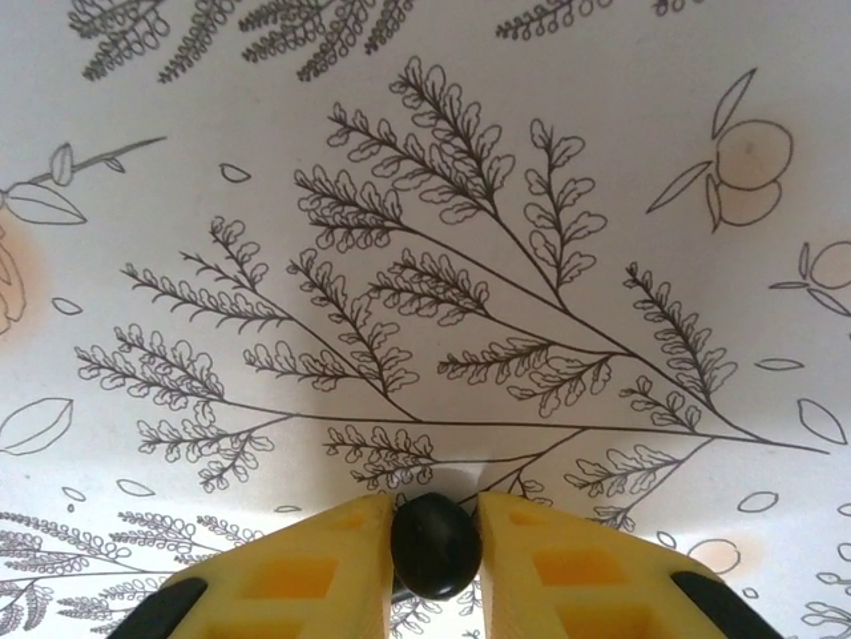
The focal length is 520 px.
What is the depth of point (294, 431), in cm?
8.9
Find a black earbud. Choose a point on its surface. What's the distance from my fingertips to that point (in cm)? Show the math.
Where the fingertips would meet: at (435, 517), depth ≈ 9.3 cm
Black earbud: at (434, 543), depth ≈ 8.7 cm
Ahead = object depth − fingertip depth = 8.7 − 9.3 = -0.6 cm
Right of the fingertips ≈ 0.0 cm
Down from the fingertips ≈ 0.2 cm
Distance = √(ahead² + right² + down²) = √((-0.6)² + 0.0² + 0.2²) = 0.6 cm
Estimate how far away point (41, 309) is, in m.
0.084
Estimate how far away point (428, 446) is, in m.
0.088
